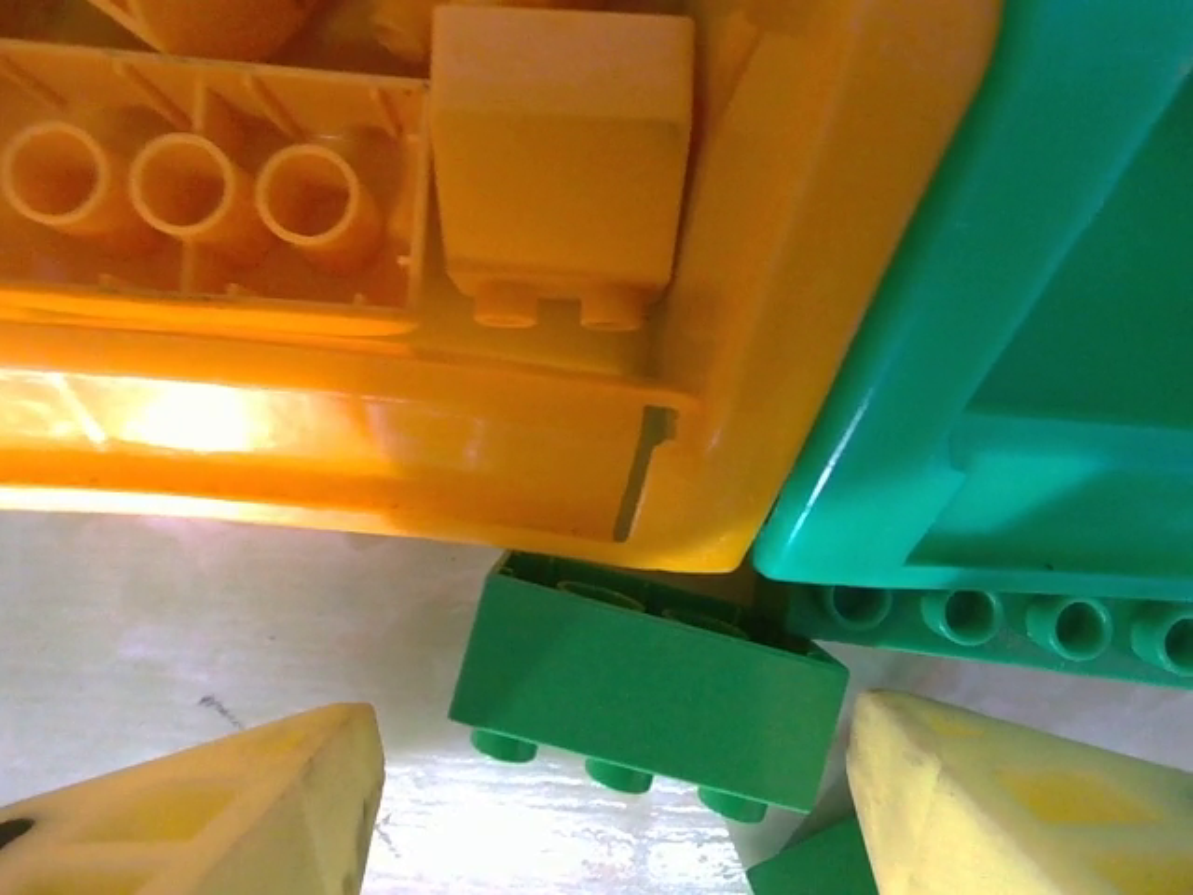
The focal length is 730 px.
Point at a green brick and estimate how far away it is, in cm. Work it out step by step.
Pixel: (644, 681)
Opposite edges: (470, 641), (832, 737)
Size in pixels = sqrt((832 - 470)^2 + (737 - 641)^2) = 375 px
True size: about 4.7 cm
Distance from the camera = focal length * true size / size in pixels = 730 * 4.7 / 375 = 9.1 cm
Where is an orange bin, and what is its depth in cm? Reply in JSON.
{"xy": [375, 448], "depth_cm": 7.9}
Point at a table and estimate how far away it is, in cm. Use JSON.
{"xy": [168, 634], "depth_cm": 11.9}
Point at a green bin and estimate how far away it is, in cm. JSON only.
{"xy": [932, 373], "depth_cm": 6.2}
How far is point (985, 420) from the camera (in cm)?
7.5
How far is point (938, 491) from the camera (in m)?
0.074
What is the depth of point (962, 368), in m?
0.062
